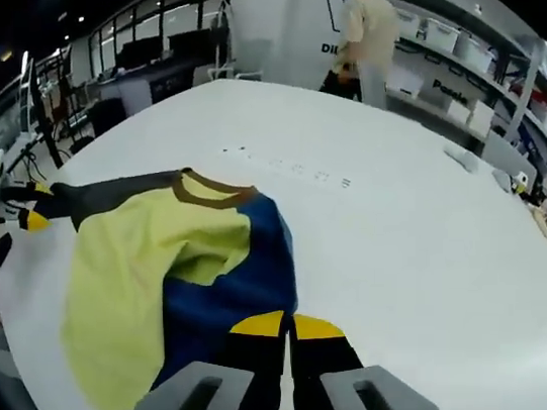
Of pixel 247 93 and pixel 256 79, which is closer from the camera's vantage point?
pixel 247 93

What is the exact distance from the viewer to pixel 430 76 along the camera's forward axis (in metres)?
1.506

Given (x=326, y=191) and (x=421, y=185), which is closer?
(x=326, y=191)

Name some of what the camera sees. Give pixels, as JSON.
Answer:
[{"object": "shelves", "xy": [474, 54]}]

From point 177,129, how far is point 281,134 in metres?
0.256

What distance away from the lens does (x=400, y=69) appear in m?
1.421

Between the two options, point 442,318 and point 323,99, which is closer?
point 442,318

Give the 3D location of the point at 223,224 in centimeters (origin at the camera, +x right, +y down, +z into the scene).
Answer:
(-5.2, 2.0, 22.0)

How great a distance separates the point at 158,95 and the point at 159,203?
2.000 meters

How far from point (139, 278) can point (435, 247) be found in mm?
388

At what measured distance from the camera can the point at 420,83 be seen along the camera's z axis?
1423mm

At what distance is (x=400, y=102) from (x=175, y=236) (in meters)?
2.331

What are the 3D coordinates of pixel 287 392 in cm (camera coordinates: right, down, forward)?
(1.0, 16.1, 13.1)

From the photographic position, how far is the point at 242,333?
8.0 centimetres

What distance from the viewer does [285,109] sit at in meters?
0.576

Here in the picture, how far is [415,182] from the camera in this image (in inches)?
14.41

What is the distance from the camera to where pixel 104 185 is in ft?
1.003

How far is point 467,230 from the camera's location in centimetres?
27.7
